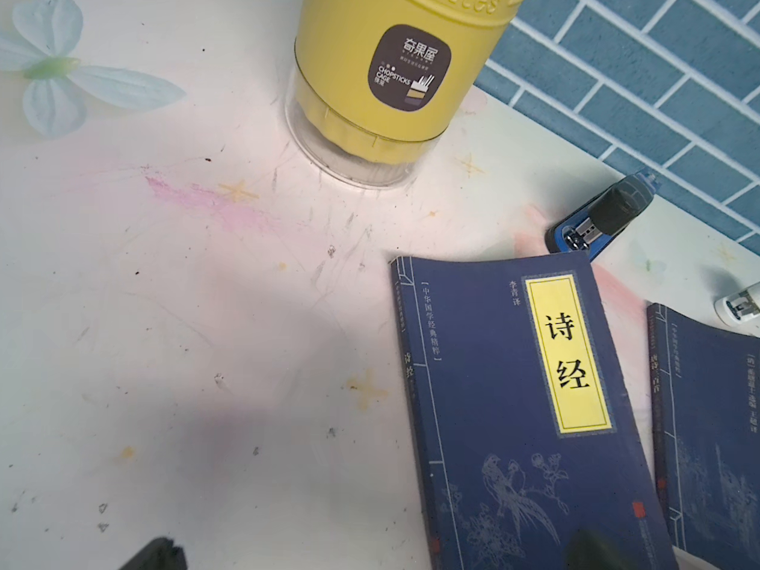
Operator: how much the gripper must go left-right, up-down and front-back for touching the yellow pen cup @ [404, 38]?
(A) 1.4 centimeters to the right, then 11.0 centimeters up, then 16.8 centimeters forward
(B) 1.4 centimeters to the right, then 11.0 centimeters down, then 16.8 centimeters forward
Robot: A
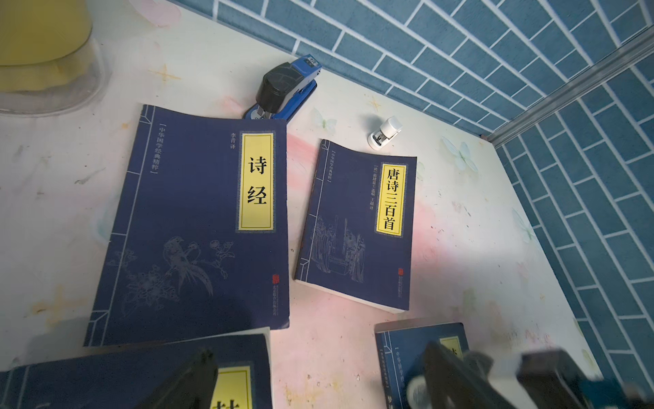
Operator: how much the gripper must go left-right, up-down and front-back for touching the small white stapler @ [385, 131]?
(A) 9.6 centimeters to the right, then 4.2 centimeters down, then 29.1 centimeters forward
(B) 9.6 centimeters to the left, then 4.2 centimeters down, then 29.1 centimeters forward
(C) 9.6 centimeters to the left, then 4.2 centimeters up, then 29.1 centimeters forward
(D) 9.6 centimeters to the right, then 4.2 centimeters up, then 29.1 centimeters forward
Robot: D
